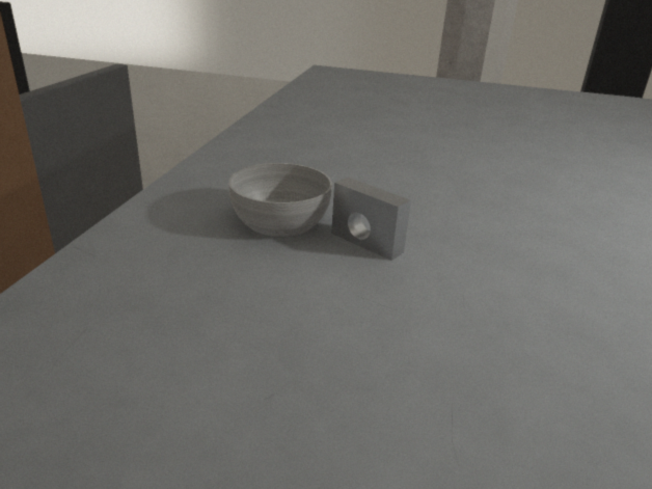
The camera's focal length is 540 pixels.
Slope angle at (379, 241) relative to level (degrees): 90
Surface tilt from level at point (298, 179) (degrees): 81
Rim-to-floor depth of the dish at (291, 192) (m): 0.04
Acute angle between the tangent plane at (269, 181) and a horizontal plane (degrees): 77
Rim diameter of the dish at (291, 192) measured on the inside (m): 0.11
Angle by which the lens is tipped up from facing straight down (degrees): 61
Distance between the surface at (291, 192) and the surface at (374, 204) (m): 0.15
